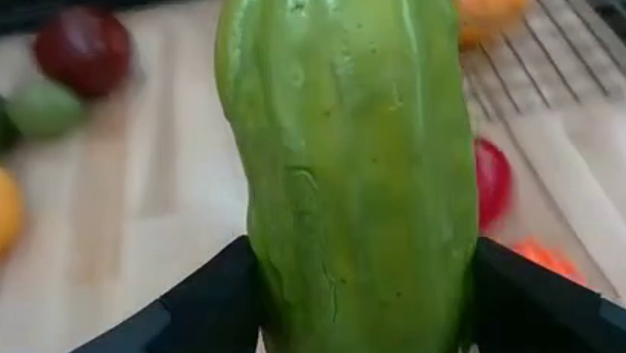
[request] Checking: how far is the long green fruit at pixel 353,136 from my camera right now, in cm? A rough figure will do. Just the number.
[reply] 8
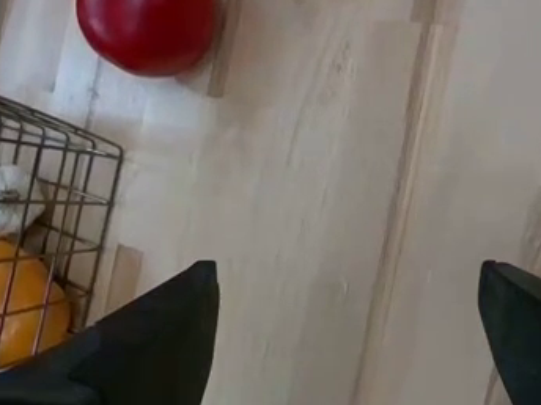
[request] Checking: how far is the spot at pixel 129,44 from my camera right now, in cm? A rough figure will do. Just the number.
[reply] 25
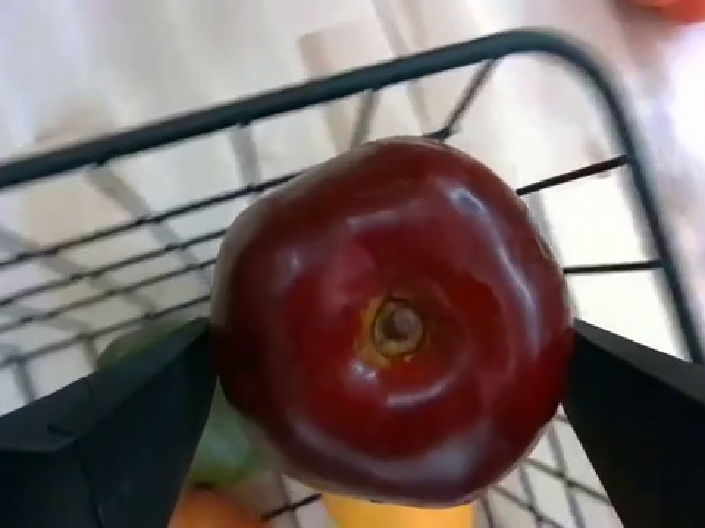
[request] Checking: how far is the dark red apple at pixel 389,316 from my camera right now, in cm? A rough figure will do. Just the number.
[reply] 8
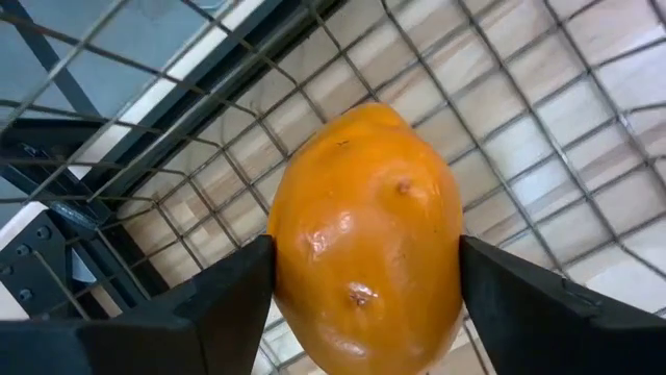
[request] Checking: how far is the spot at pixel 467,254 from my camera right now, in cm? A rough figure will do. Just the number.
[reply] 10
